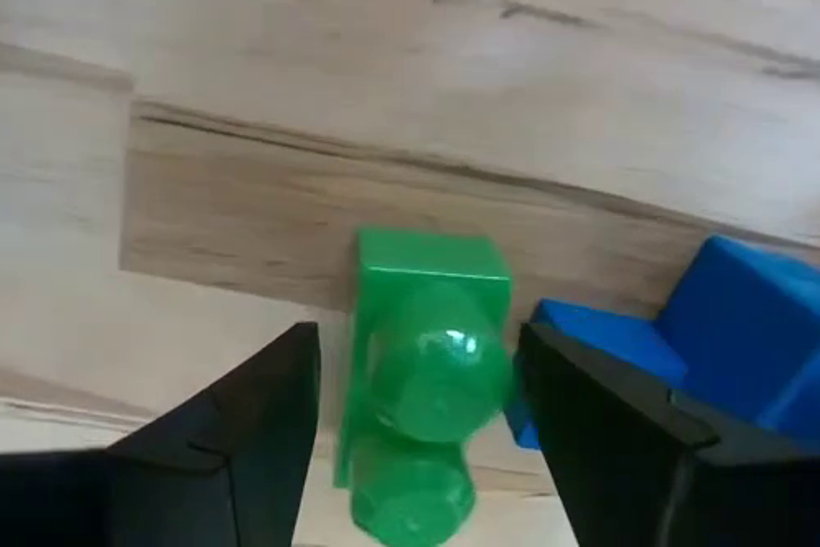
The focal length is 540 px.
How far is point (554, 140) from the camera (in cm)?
11.8
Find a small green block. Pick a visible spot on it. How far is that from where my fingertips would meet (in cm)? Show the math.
Where the fingertips would meet: pixel (429, 343), depth ≈ 10.9 cm
Small green block: pixel (425, 373), depth ≈ 9.5 cm
Ahead = object depth − fingertip depth = 9.5 − 10.9 = -1.4 cm
Right of the fingertips ≈ -0.2 cm
Down from the fingertips ≈ 0.3 cm
Total distance = √(ahead² + right² + down²) = √((-1.4)² + (-0.2)² + 0.3²) = 1.4 cm
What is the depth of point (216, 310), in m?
0.131
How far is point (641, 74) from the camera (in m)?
0.113
